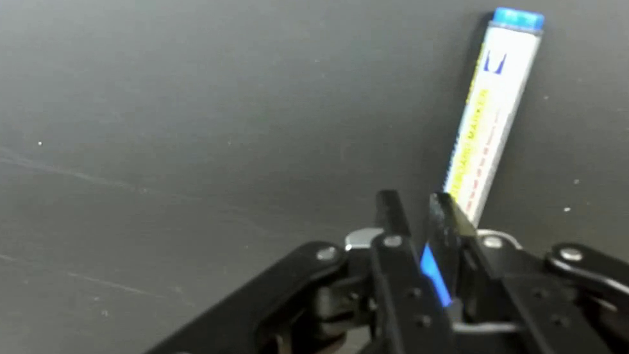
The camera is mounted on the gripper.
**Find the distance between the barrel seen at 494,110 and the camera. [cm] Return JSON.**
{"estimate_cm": 17.0}

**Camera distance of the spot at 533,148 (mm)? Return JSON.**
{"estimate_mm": 191}

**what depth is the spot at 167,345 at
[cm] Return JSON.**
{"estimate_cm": 9.1}

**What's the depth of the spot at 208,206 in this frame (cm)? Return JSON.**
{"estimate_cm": 22.3}

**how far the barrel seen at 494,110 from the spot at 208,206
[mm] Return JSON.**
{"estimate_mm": 133}

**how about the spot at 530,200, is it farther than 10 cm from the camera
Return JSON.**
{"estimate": true}

